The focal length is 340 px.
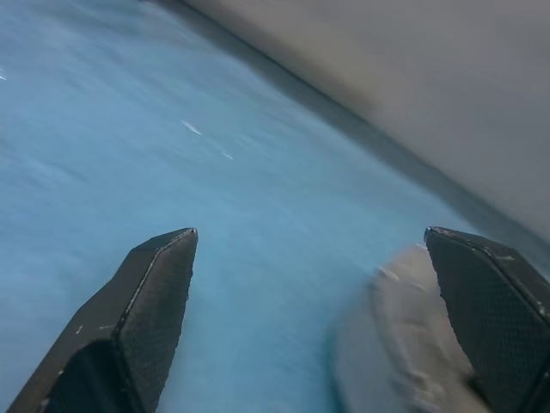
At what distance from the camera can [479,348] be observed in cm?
7.5

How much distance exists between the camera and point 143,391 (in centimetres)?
6.5

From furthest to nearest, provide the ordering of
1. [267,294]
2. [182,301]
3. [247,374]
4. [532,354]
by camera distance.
[267,294] → [247,374] → [182,301] → [532,354]

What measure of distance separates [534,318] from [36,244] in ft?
0.452

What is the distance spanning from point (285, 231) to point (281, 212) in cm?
2.0

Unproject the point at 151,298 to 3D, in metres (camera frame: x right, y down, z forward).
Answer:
(-0.026, 0.018, 0.070)

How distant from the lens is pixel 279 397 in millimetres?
111

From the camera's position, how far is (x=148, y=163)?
0.183m

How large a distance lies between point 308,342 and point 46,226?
0.108 meters

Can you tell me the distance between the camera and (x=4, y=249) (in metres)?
0.105

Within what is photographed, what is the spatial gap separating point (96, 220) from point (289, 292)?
0.087 metres

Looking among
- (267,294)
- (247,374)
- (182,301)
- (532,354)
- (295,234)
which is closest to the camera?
(532,354)

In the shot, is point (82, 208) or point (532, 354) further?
point (82, 208)

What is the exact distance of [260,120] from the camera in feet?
1.158

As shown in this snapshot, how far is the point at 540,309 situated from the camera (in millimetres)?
60

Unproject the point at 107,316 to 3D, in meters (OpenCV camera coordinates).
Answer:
(-0.030, 0.019, 0.061)

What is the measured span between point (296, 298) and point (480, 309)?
8.9 centimetres

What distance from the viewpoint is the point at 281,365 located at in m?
0.122

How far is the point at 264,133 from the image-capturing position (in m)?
0.324

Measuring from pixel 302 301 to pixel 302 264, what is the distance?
0.092 feet

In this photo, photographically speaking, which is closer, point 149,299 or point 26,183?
point 149,299

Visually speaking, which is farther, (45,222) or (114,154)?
(114,154)

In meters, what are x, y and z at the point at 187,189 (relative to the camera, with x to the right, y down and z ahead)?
(-0.047, -0.011, 0.181)
